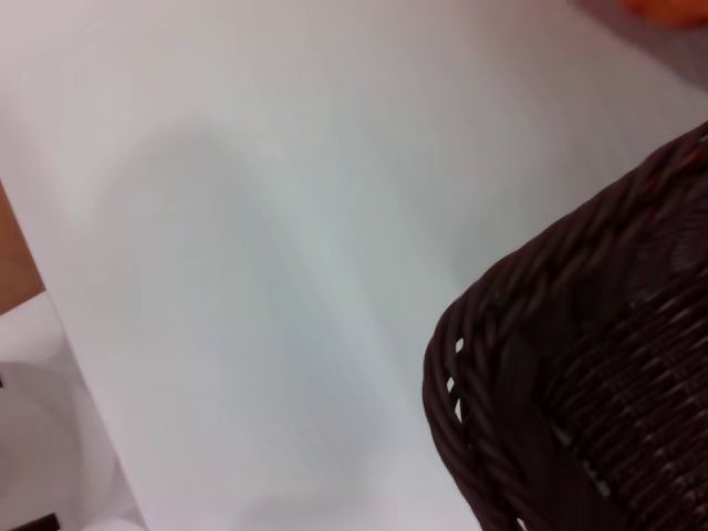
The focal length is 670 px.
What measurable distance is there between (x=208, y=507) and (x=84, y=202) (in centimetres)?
14.4

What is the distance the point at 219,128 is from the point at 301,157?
4.0cm

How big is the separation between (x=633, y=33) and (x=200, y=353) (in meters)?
0.22

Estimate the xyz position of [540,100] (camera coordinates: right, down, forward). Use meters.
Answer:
(0.073, -0.069, 0.277)

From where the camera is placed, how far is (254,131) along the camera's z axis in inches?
11.62

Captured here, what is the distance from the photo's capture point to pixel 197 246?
0.29 meters

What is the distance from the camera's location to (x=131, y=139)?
0.30 metres

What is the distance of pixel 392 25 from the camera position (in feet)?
0.96

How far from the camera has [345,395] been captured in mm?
274

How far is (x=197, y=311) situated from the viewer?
28.9 cm

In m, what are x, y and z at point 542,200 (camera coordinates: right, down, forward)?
(0.073, -0.027, 0.272)

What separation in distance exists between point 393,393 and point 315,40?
0.16 metres

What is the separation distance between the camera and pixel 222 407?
11.09 inches

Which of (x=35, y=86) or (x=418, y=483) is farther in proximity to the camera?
(x=35, y=86)

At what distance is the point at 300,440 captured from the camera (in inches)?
10.82

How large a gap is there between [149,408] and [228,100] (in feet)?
0.45

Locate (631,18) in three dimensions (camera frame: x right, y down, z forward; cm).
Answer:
(11.0, -10.1, 27.6)

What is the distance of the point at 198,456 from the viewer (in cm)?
28.1

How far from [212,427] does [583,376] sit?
15.0 cm
